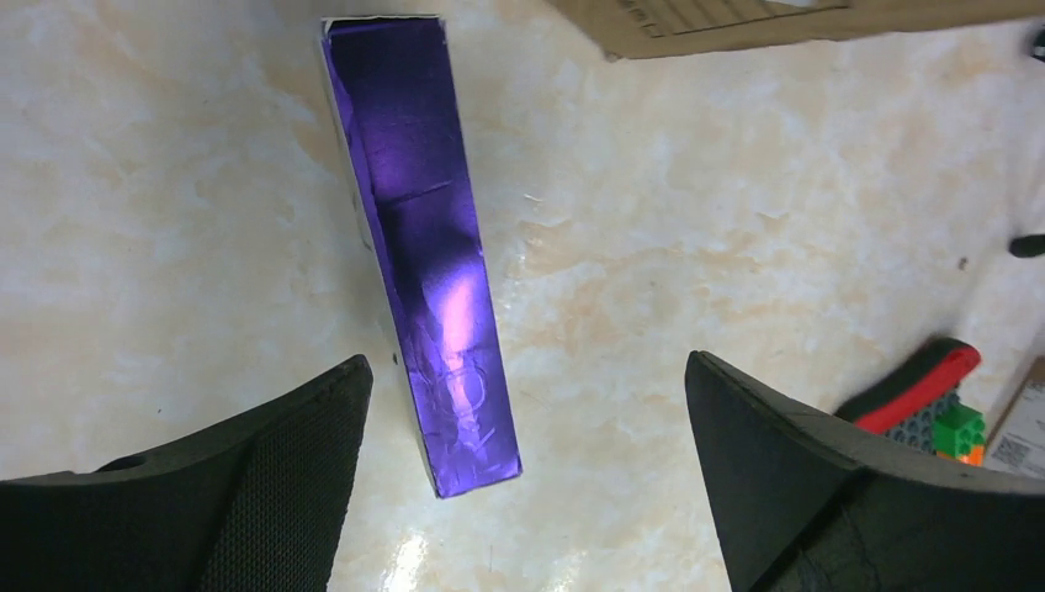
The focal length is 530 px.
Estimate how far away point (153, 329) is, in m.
0.212
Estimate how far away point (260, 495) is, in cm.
8.6
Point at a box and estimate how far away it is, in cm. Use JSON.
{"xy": [386, 56], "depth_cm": 17.2}
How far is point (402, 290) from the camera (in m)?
0.195
